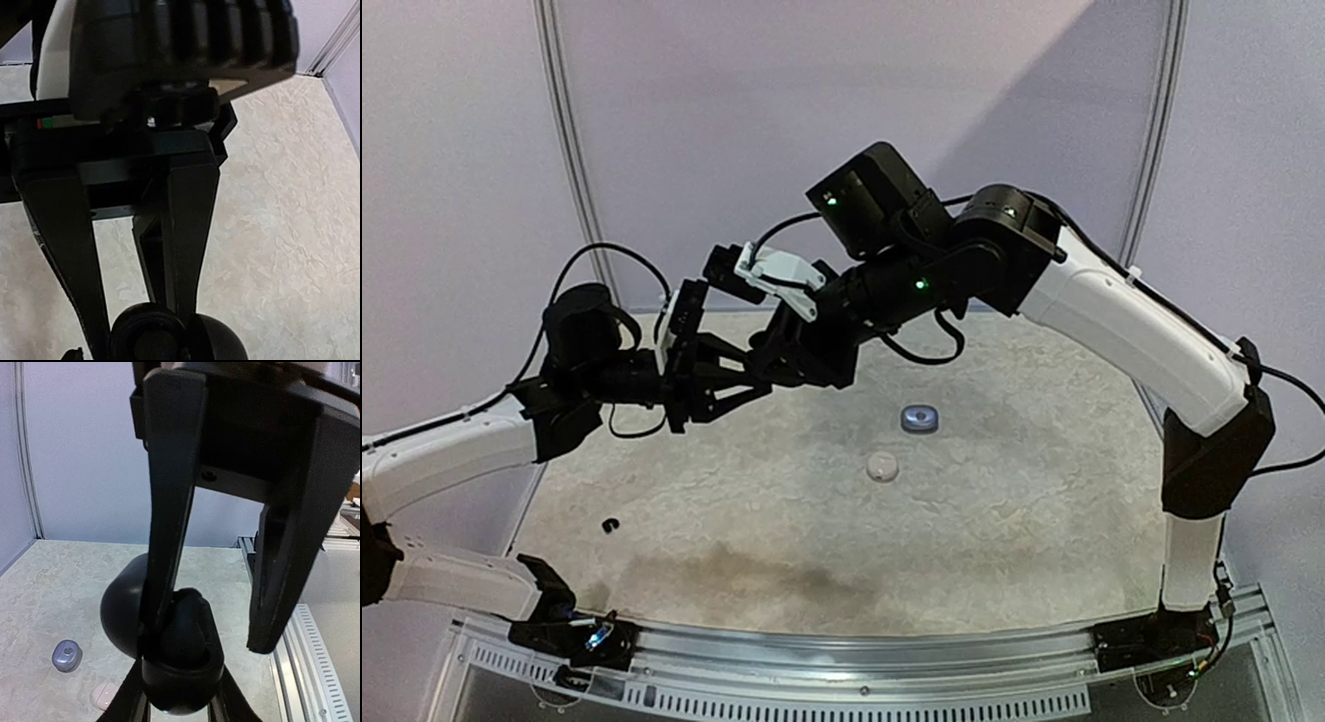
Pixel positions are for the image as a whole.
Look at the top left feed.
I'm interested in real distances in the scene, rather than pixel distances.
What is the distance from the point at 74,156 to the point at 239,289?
405 millimetres

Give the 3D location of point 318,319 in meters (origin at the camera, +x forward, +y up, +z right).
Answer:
(0.473, -0.208, 0.217)

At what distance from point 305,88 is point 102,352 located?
2.369 feet

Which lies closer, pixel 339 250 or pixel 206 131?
pixel 206 131

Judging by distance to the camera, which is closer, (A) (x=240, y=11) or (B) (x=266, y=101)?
(A) (x=240, y=11)

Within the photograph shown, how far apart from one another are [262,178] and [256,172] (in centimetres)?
1.3

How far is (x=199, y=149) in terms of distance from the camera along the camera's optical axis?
12.5 centimetres

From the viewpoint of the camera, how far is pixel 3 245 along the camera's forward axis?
0.40m

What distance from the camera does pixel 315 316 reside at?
475 mm

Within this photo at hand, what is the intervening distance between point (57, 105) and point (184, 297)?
80 mm

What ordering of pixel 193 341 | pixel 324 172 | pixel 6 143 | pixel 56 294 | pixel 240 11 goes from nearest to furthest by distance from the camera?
pixel 240 11, pixel 193 341, pixel 6 143, pixel 56 294, pixel 324 172

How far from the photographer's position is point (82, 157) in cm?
10.8

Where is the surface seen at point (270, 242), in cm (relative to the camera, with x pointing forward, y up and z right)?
(50.9, -9.3, 13.7)

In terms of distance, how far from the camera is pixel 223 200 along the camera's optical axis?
0.52m

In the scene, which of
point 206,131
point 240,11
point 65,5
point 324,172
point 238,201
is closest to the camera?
point 240,11

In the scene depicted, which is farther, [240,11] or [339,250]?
[339,250]

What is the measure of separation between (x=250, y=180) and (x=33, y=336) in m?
0.39

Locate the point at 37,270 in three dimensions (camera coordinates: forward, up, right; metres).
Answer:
(0.395, -0.113, -0.175)

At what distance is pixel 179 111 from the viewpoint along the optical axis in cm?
8.0

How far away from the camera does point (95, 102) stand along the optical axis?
66 mm

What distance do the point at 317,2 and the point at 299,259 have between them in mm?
492

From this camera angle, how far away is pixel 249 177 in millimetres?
552

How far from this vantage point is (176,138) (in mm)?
124
